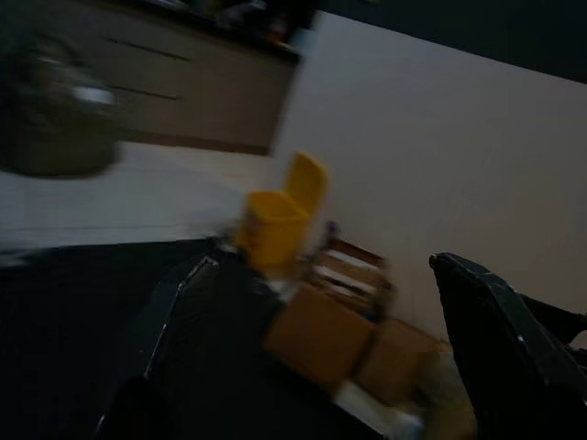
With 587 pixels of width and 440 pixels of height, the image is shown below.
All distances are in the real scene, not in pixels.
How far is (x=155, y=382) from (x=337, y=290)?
98.7cm

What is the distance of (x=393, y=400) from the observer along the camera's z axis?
0.96 m

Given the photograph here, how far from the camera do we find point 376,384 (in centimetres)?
96.8

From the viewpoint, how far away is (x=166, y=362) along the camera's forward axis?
2.73 inches

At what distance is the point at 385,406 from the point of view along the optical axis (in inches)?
38.72

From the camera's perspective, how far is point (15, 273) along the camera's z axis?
40.57 inches

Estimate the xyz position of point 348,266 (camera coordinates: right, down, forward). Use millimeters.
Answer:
(147, 137, 1058)

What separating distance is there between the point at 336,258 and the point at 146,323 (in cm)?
101.5

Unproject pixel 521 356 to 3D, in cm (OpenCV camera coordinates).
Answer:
(4.1, 2.6, 6.9)

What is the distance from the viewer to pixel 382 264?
1.15 m

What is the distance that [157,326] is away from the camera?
0.07 m

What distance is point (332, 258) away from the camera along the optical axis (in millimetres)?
1078

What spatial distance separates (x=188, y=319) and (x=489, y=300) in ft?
0.21

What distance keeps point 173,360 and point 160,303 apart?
0.042 ft

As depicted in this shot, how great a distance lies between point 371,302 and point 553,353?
984mm

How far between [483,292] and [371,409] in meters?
1.04

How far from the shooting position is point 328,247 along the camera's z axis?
45.33 inches

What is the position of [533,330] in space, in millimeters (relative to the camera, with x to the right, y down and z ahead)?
(46, 22, 72)
